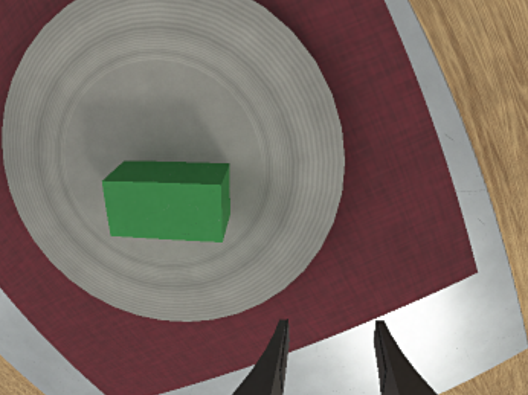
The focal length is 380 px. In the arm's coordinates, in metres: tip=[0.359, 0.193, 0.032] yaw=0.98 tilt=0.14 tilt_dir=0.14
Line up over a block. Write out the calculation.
Block: at (168, 200)
Spot straight below the gripper: (311, 201)
Offset right in the picture ≈ -0.089 m
Offset up in the picture ≈ 0.018 m
Picture right, in the arm's axes = (cos(yaw), sin(yaw)) = (cos(0.98), sin(0.98)) = (0.557, 0.830)
Picture up, in the arm's axes = (-sin(yaw), cos(yaw)) = (-0.830, 0.557)
Move = offset right · picture right + offset up · picture up = -0.089 · (0.557, 0.830) + 0.018 · (-0.830, 0.557) = (-0.065, -0.064) m
Target = tip + move = (0.359, 0.193) + (-0.065, -0.064) = (0.294, 0.129) m
Distance to move = √((-0.065)² + (-0.064)²) = 0.091 m
Lined up before the move (within 0.02 m)? 0.091 ≥ 0.02, so no
